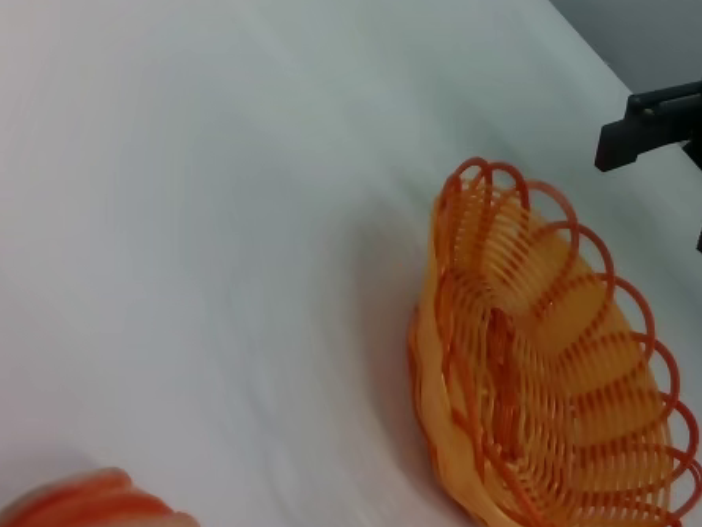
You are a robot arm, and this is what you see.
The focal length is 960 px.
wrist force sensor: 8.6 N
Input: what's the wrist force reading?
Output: 8.6 N
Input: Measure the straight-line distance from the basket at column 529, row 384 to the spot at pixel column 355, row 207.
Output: Around 4.1 in, point to point.
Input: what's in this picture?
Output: An empty orange woven basket with a looped rim sits on a pale surface, with a reddish-orange object partly visible at the bottom left and a black piece at the right edge.
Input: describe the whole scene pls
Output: The view is tilted, over a mostly bare whitish surface with a grey area past its edge at the top right. A woven orange oval basket with darker orange loops around its rim is on the right, running out of frame. A blurry reddish and pale object pokes in at the bottom left, and a black part juts in from the right edge.
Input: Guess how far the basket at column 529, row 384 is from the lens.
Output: Looks like 15.4 in.
